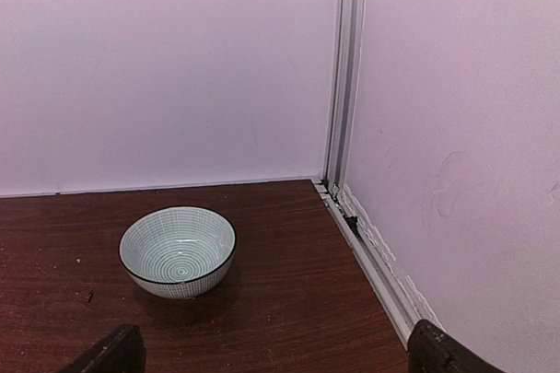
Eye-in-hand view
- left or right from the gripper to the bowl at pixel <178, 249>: left
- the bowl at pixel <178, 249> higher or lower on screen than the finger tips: higher
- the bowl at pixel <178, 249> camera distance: 12.2 in
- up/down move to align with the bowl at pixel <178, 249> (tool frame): 4.2 in down
